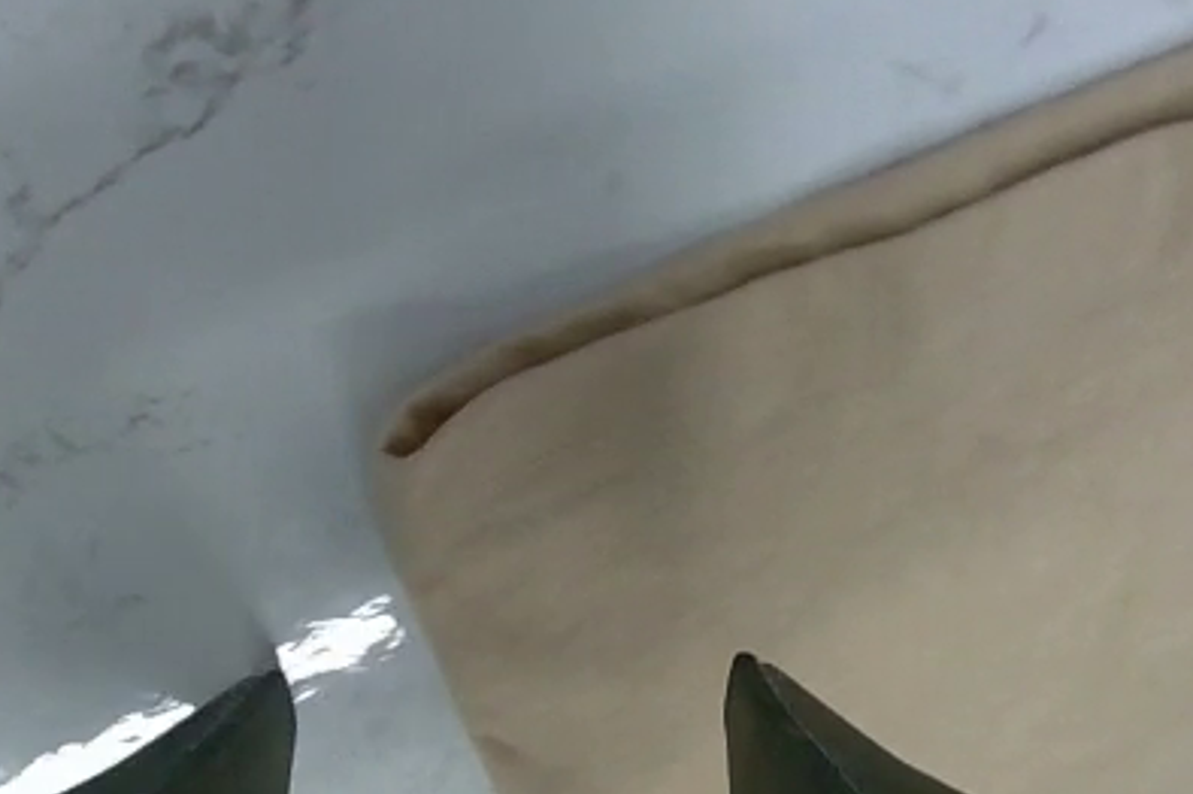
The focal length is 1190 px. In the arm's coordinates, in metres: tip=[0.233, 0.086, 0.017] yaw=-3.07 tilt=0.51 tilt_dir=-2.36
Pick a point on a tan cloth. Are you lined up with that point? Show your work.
Tan cloth: at (1070, 471)
Where the gripper would land: (463, 648)
Gap right in the image ≈ 0.102 m
Gap up in the image ≈ 0.005 m
Image right, in the arm's axes = (cos(yaw), sin(yaw)) = (cos(-3.07), sin(-3.07)) = (-0.997, -0.072)
Image up, in the arm's axes = (-sin(yaw), cos(yaw)) = (0.072, -0.997)
Move = gap right × image right + gap up × image up = 0.102 × (-0.997, -0.072) + 0.005 × (0.072, -0.997) = (-0.101, -0.012) m
New position = tip + move = (0.233, 0.086) + (-0.101, -0.012) = (0.132, 0.074) m
Length of the move = √((-0.101)² + (-0.012)²) = 0.102 m
Lined up (within 0.02 m)? 0.102 ≥ 0.02, so no
